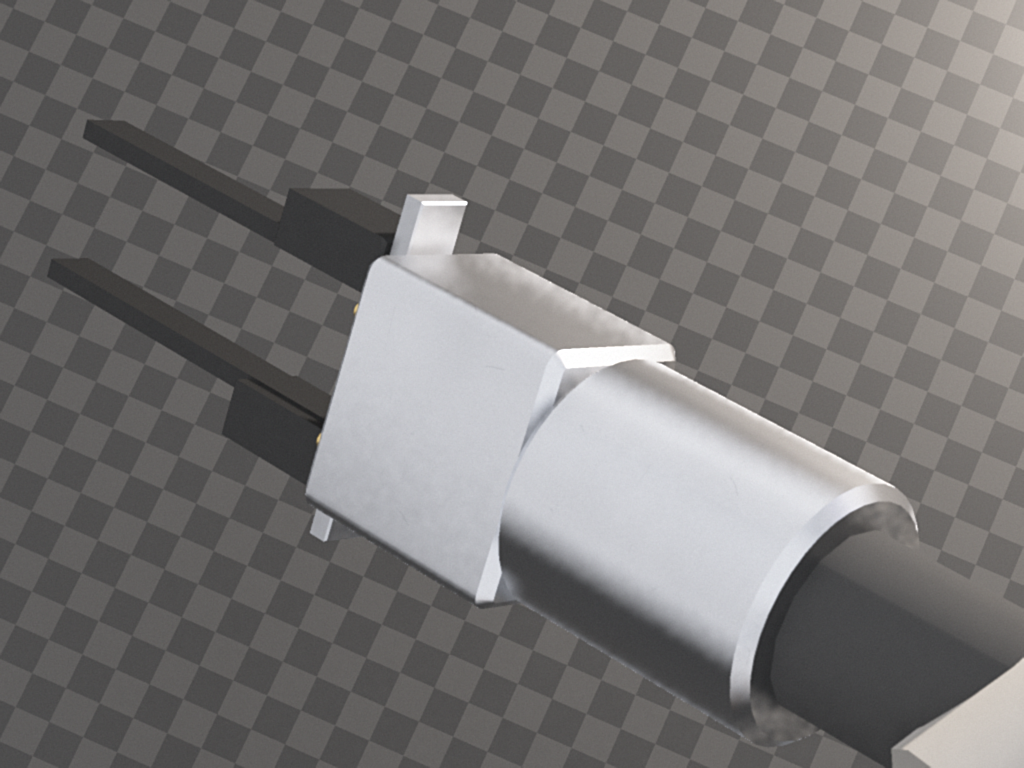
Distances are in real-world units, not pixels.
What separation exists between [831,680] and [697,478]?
5.4 centimetres

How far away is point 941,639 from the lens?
0.668 metres

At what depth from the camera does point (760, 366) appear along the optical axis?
1070 mm

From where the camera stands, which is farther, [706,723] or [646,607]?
[706,723]

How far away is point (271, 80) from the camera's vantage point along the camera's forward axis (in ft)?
3.604

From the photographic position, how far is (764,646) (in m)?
0.685

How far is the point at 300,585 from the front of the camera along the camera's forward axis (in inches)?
41.29

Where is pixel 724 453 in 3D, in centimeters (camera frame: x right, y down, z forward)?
(4.7, 1.5, 70.2)

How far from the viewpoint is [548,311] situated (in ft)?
2.469

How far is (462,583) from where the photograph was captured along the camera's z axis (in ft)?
2.433

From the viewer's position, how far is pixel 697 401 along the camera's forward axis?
0.720 metres

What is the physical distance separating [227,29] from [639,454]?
0.439 meters

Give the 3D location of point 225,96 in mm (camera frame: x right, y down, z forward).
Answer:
(-98, -99, 1097)

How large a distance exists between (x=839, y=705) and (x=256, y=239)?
44.7 centimetres

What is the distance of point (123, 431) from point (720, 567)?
0.416 metres

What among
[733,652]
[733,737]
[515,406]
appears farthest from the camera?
[733,737]

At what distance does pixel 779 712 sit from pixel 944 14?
46.0 centimetres

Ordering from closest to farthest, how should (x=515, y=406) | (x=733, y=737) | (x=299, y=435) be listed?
(x=515, y=406), (x=299, y=435), (x=733, y=737)

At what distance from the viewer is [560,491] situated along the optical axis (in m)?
0.712

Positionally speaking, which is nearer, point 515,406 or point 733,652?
point 733,652

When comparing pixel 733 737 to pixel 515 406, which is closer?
pixel 515 406

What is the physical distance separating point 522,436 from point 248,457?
1.132ft

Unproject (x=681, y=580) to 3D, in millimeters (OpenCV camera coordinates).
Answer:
(37, 43, 691)
